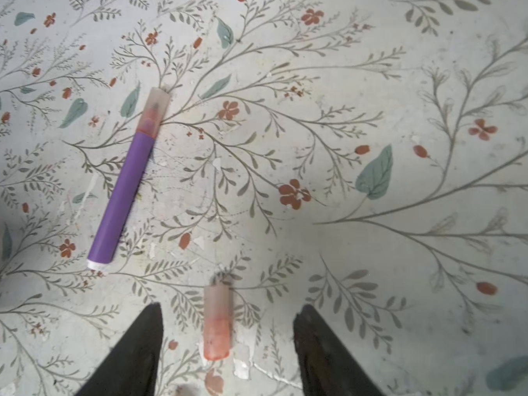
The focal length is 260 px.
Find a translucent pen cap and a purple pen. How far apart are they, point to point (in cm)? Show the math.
Translucent pen cap: at (159, 99), depth ≈ 21.0 cm
Purple pen: at (138, 155), depth ≈ 19.6 cm
Difference in the image plane ≈ 4.5 cm
Depth difference = 21.0 − 19.6 = 1.4 cm
Straight-line distance = √(difference in the image plane² + depth difference²) = √(4.5² + 1.4²) = 4.7 cm
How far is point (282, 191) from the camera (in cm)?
17.0
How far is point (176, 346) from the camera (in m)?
0.166
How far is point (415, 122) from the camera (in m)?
0.157
